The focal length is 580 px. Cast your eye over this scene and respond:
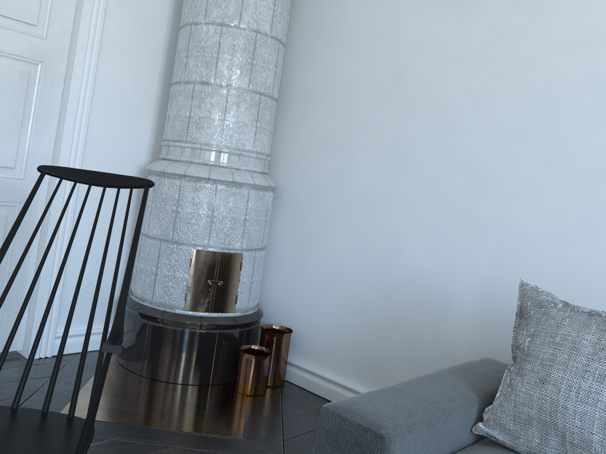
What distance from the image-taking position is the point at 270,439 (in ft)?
8.12

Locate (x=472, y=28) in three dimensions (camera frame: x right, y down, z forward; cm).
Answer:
(78, -91, 256)

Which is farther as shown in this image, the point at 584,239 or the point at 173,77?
the point at 173,77

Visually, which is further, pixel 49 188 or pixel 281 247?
pixel 281 247

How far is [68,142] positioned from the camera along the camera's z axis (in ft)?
9.49

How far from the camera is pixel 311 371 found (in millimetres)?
3088

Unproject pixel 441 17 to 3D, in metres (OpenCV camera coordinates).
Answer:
(0.66, -1.00, 2.67)

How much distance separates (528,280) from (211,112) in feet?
5.50

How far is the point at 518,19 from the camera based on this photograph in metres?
2.42

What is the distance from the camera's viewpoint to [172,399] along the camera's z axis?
8.93 ft

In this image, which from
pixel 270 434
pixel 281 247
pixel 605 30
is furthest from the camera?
pixel 281 247

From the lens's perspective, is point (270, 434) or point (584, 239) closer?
point (584, 239)

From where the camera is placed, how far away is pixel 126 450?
2.21m

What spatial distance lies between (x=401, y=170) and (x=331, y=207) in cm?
46

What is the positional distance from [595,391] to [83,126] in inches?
99.4

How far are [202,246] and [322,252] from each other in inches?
25.3

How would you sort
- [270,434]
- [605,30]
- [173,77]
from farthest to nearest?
[173,77] → [270,434] → [605,30]

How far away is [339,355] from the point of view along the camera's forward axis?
9.86 feet

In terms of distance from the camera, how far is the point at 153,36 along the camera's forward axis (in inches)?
125

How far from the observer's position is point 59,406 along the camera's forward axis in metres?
2.48

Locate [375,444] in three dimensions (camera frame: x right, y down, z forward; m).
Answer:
(0.18, 0.53, 1.48)

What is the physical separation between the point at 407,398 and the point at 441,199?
1.17m

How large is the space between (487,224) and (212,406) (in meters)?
1.47
